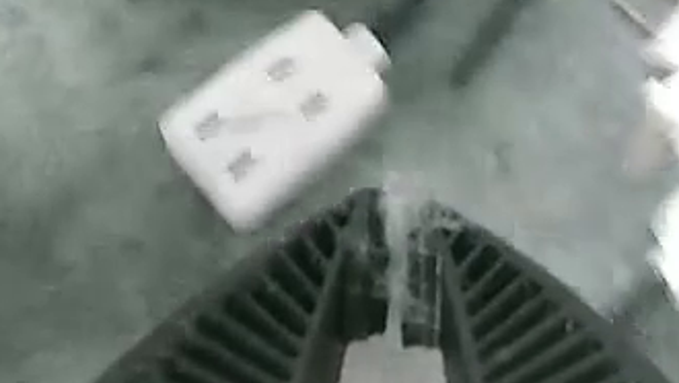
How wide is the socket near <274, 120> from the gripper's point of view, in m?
About 0.035 m.
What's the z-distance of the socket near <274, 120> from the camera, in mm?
About 236 mm.
